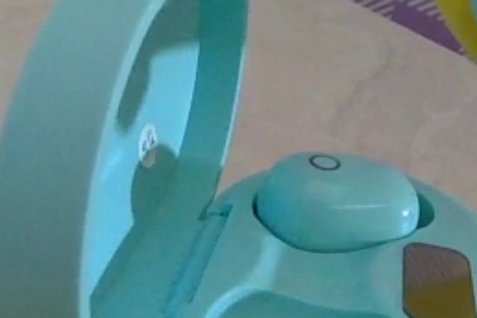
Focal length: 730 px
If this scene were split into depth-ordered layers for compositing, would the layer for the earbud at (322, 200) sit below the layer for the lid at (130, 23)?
yes
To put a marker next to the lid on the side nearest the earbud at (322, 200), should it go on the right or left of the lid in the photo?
right
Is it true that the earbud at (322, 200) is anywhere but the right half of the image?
no
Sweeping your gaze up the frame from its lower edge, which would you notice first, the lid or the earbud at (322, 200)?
the earbud
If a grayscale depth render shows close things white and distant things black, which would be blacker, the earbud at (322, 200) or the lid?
the earbud
